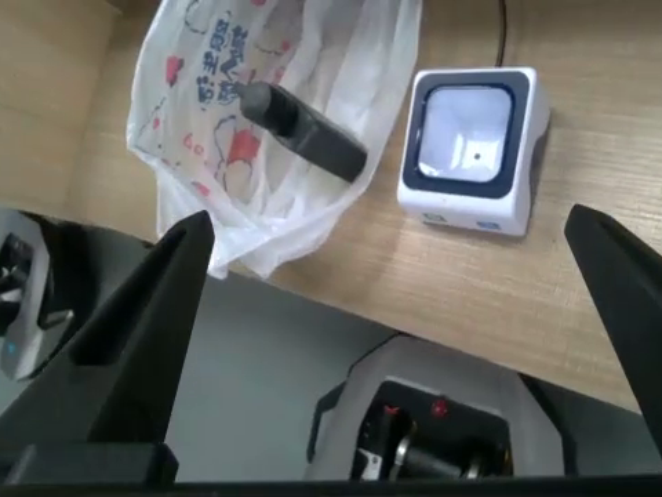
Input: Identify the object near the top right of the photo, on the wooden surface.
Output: It is a white, box-shaped device with a dark-framed square window and a cable behind it, possibly a scanner.
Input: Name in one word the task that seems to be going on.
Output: Bagging
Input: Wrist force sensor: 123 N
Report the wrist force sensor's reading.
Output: 123 N
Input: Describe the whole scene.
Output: A light wooden surface holds a white plastic bag with red and blue printing, a small black bottle-like object lying on the bag, and a white boxy device with a dark-framed window. Dark gripper fingers reach in from both sides. Below the edge of the surface there is a grey floor and grey-and-black machine parts.
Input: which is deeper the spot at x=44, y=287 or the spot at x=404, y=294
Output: the spot at x=44, y=287
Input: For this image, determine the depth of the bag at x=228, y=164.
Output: 494 mm
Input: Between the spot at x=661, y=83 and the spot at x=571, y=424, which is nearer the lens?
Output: the spot at x=661, y=83
